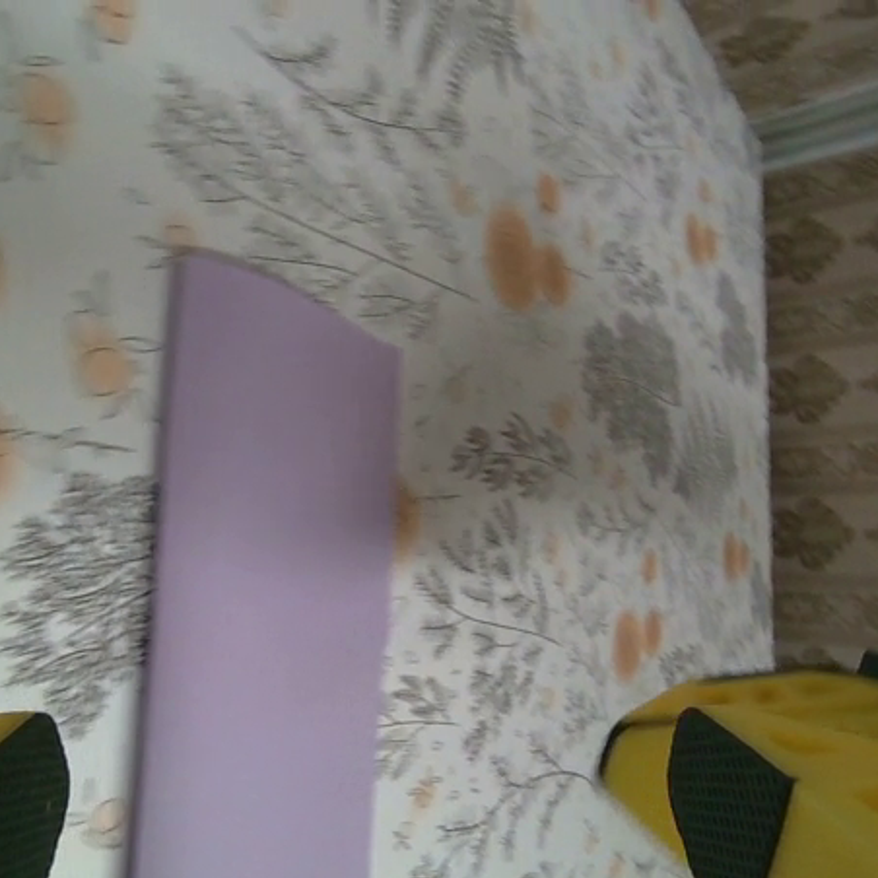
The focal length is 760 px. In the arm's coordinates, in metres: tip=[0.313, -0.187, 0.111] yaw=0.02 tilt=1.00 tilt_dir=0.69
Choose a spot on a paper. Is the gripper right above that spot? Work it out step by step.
Paper: pixel (270, 622)
Going straight down, the gripper lands at: (1, 670)
Error right in the picture ≈ 0.076 m
Error up in the picture ≈ 0.003 m
Picture right, in the arm's axes = (cos(yaw), sin(yaw)) = (cos(0.02), sin(0.02)) = (1.000, 0.020)
Picture up, in the arm's axes = (-sin(yaw), cos(yaw)) = (-0.020, 1.000)
Move = error right × picture right + error up × picture up = 0.076 × (1.000, 0.020) + 0.003 × (-0.020, 1.000) = (0.076, 0.005) m
Target = tip + move = (0.313, -0.187) + (0.076, 0.005) = (0.389, -0.182) m
Length of the move = √(0.076² + 0.005²) = 0.076 m
Lined up (within 0.02 m)? 0.076 ≥ 0.02, so no
